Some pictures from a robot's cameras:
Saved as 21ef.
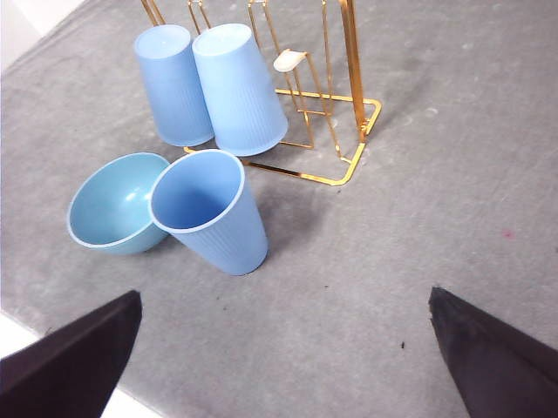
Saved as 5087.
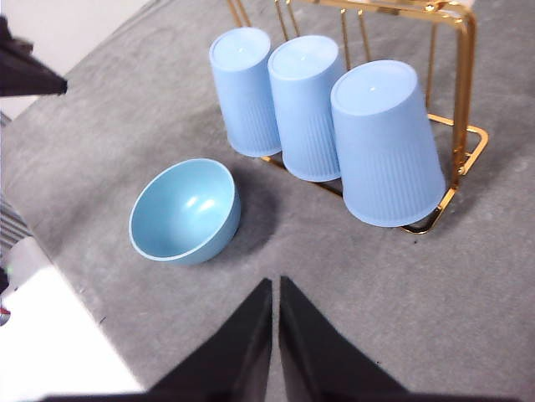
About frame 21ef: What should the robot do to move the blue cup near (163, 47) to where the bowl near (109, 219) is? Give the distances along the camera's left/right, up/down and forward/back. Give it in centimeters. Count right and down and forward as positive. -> [-8.0, 16.8, 6.3]
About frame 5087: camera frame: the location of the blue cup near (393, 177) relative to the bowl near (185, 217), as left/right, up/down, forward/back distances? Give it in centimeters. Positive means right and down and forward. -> [18.6, -3.5, -16.0]
